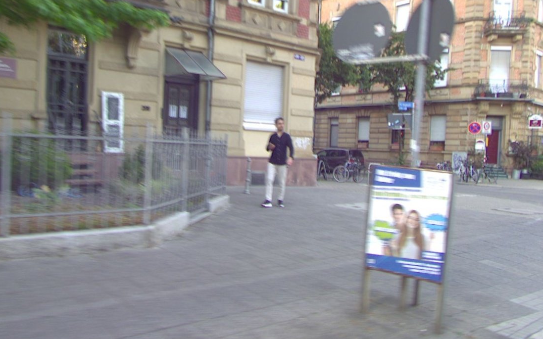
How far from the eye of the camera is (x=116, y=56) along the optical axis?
11575 millimetres

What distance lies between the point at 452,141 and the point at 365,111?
675 centimetres

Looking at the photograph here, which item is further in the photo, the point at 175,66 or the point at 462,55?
the point at 462,55

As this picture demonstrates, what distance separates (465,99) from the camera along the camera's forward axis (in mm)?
30224

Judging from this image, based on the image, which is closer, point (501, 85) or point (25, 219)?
point (25, 219)

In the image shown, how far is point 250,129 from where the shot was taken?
1450cm

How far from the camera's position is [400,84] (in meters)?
29.4

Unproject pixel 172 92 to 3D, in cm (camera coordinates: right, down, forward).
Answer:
(-266, -199, 1294)

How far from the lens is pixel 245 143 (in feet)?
47.2

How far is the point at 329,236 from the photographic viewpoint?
23.9 ft

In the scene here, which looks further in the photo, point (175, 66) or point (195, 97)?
point (195, 97)

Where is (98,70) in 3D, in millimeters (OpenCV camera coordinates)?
(-4105, -2254, 11262)

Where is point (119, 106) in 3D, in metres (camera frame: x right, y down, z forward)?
(-3.72, -1.48, 11.62)

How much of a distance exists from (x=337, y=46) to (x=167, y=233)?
314 centimetres

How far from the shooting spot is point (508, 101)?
98.4ft

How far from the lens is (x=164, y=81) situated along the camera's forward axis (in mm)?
12739

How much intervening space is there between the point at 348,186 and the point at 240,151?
3.86 m

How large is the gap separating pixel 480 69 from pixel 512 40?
231 cm

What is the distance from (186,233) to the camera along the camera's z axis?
21.7 feet

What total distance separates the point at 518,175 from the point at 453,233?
23644 millimetres

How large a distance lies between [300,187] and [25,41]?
804 cm

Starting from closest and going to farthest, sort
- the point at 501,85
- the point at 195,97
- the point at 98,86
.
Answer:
the point at 98,86
the point at 195,97
the point at 501,85

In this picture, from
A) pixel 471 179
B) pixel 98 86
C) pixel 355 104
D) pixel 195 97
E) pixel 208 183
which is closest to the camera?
pixel 208 183
